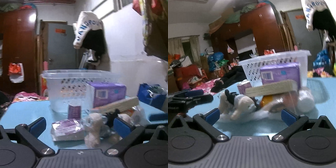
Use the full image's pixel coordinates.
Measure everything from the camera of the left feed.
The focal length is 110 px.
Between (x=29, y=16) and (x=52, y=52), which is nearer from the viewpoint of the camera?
(x=29, y=16)

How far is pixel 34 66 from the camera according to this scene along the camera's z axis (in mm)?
2255

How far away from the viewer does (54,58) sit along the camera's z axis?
2678 millimetres

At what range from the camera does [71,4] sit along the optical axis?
2703 mm

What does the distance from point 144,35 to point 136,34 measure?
445 millimetres

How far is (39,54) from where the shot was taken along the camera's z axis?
8.339ft

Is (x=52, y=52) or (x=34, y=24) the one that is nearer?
(x=34, y=24)

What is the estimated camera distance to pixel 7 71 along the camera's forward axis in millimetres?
2034

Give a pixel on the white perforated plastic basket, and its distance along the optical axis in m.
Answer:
(67, 88), 0.336 m

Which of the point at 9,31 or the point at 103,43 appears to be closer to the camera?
the point at 103,43

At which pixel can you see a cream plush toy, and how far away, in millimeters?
[93, 130], 172 millimeters

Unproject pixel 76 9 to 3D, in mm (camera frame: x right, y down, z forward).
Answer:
(-170, -2028, 2540)

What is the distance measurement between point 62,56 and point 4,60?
1436 millimetres

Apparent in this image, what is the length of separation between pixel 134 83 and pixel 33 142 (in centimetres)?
114.1

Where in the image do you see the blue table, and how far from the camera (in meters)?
[22, 114], 0.313 meters

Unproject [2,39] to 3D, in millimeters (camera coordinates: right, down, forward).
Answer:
(-2119, -1228, 2178)

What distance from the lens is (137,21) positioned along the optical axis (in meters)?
0.910

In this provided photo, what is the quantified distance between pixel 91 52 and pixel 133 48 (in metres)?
0.699

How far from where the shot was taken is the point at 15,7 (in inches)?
69.68

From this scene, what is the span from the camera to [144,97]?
0.746 metres
